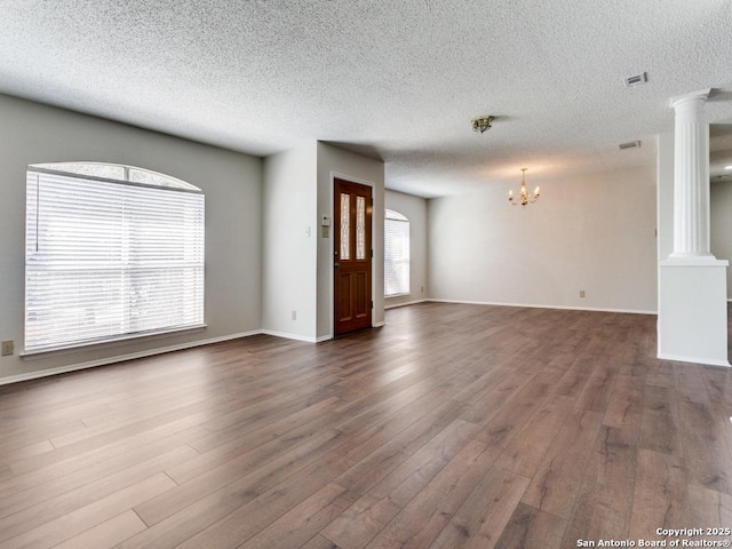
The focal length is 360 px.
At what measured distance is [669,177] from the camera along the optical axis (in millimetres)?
4316

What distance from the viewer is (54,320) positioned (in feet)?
11.4

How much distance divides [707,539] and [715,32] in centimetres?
314

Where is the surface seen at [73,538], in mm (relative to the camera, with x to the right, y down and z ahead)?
(-1115, 1006, 1366)

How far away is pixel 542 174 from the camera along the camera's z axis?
22.6ft

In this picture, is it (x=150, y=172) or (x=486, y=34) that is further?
(x=150, y=172)

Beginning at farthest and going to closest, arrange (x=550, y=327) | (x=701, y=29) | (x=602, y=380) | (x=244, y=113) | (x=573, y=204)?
(x=573, y=204) → (x=550, y=327) → (x=244, y=113) → (x=602, y=380) → (x=701, y=29)

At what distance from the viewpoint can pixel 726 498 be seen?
1.55 meters

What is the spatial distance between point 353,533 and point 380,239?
4.78 metres

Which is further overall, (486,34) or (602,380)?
(602,380)

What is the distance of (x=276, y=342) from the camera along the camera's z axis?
4.75m

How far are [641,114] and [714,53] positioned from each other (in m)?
1.24

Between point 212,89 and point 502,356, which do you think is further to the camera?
point 502,356

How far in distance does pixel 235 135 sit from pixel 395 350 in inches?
129

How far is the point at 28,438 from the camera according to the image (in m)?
2.17

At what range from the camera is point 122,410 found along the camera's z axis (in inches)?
102

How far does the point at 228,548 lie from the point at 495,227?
26.4 ft

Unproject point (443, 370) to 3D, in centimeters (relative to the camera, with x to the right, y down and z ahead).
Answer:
(74, 92, 344)

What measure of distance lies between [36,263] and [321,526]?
3.70 metres

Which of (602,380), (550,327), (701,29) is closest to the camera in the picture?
(701,29)

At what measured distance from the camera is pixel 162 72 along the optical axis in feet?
9.69

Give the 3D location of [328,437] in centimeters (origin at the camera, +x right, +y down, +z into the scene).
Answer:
(-22, 98, 214)

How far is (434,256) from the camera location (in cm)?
928
